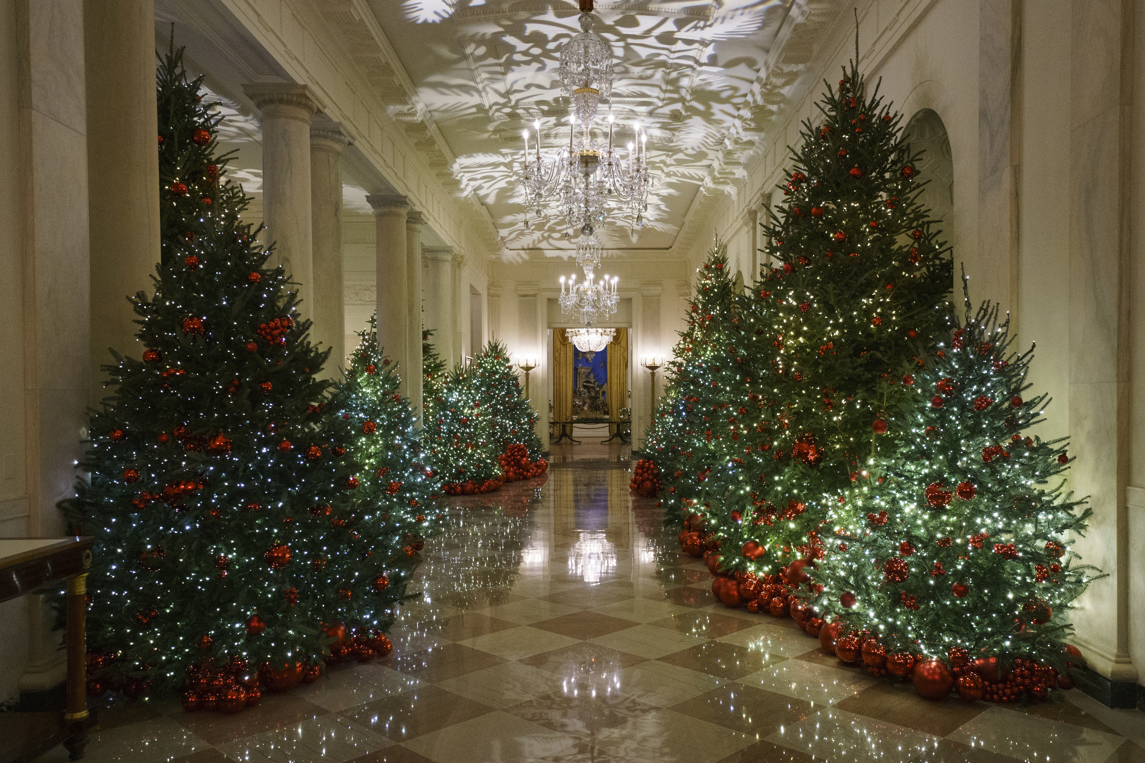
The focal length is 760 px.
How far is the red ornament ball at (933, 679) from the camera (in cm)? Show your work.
Edge pixels: (933, 658), (932, 699)
Actual size ≈ 20.9 cm
Apparent size = √((933 - 932)² + (699 - 658)²) = 41 px
Distance from the camera = focal length · actual size / apparent size = 760 · 20.9 / 41 = 387.4 cm
